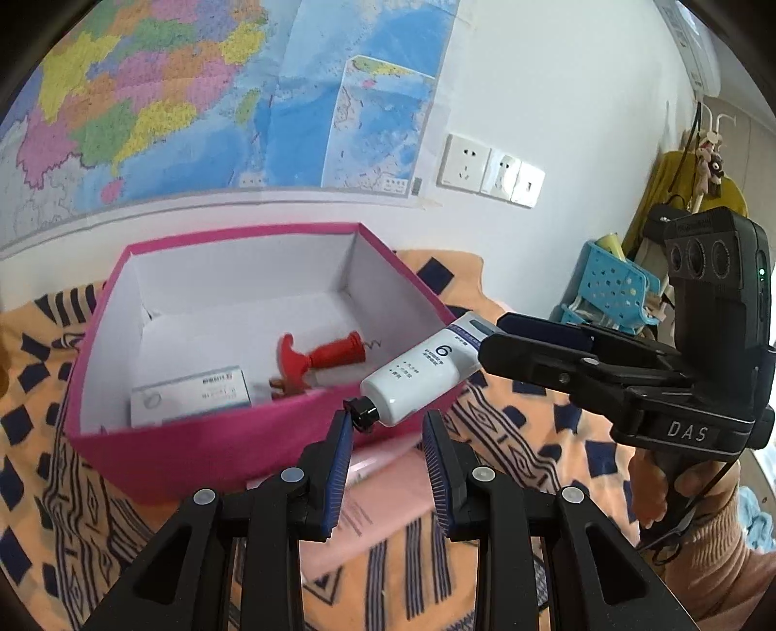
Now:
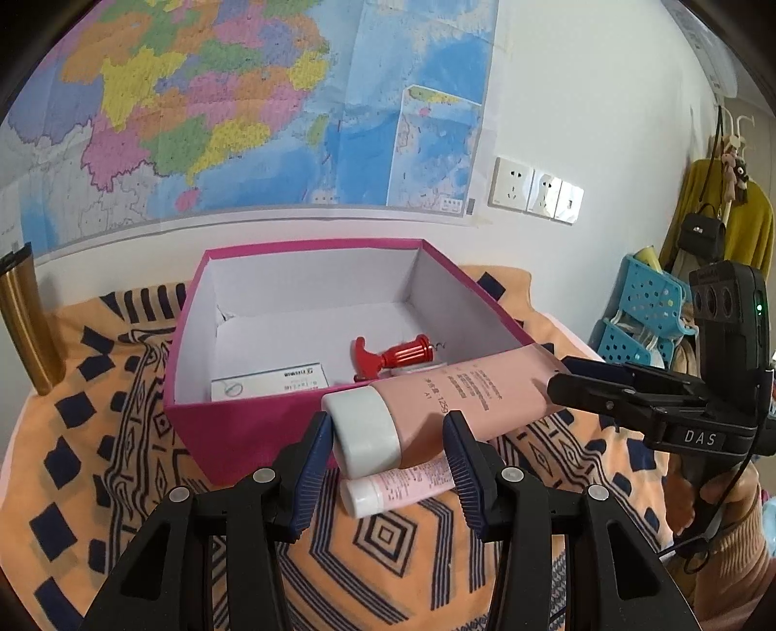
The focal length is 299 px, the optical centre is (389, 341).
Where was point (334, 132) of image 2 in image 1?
[265, 108]
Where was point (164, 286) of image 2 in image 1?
[92, 285]
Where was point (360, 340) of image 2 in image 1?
[288, 338]
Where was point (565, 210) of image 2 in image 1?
[524, 193]
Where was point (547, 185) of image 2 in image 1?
[504, 165]
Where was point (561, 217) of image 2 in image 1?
[519, 200]
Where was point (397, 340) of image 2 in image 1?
[328, 337]
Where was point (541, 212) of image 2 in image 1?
[496, 194]
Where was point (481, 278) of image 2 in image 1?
[427, 264]
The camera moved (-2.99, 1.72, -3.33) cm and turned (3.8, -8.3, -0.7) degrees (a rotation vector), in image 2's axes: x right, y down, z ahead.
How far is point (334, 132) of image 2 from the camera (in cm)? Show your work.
Same point in image 1: (265, 108)
Lens distortion: too large to triangulate
Depth ≈ 30.7 cm
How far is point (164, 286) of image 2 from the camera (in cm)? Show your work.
Same point in image 1: (92, 285)
Lens distortion: too large to triangulate
Depth ≈ 31.6 cm
